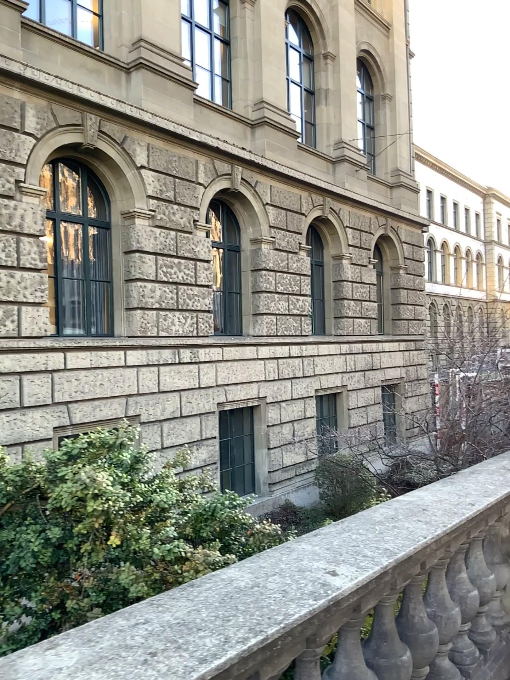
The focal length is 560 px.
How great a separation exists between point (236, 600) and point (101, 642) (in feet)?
1.14

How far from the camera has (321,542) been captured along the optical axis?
1.82 meters

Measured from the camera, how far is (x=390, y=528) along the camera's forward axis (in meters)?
1.96

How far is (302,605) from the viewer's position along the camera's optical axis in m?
1.36

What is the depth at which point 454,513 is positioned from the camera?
7.15ft

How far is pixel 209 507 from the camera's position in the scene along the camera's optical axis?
2.52 m

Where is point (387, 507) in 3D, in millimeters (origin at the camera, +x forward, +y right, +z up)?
(2242, 533, -696)

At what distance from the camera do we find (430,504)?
89.4 inches

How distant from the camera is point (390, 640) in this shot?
206cm

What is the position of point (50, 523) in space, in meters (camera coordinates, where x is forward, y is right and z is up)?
(2.40, -0.87, -0.81)

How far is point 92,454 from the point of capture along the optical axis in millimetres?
2420

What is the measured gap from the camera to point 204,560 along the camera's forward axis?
7.04ft

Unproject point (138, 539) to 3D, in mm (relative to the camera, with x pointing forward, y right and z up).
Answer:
(2293, -471, -842)

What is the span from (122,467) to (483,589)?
1960mm
